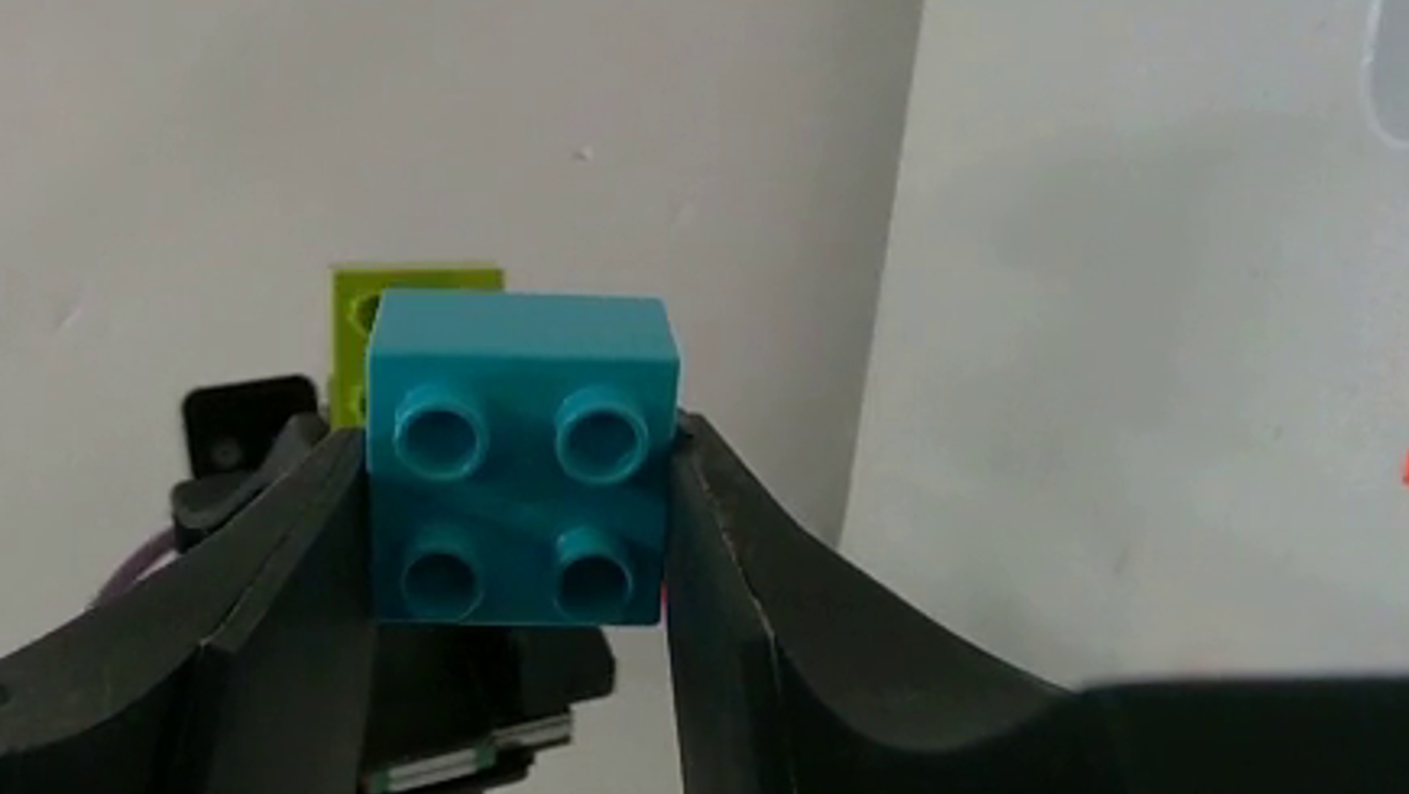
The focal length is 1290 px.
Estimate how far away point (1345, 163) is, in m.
0.322
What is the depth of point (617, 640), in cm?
77.0
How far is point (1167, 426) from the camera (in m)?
0.389
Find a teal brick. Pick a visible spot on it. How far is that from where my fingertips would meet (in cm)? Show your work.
Where the fingertips would meet: at (524, 444), depth ≈ 14.9 cm
Teal brick: at (516, 461), depth ≈ 13.1 cm
Forward = object depth - fingertip depth = 13.1 - 14.9 = -1.8 cm
Right of the fingertips ≈ 0.0 cm
Down from the fingertips ≈ -0.1 cm
Distance = √(forward² + right² + down²) = √((-1.8)² + 0.0² + (-0.1)²) = 1.8 cm
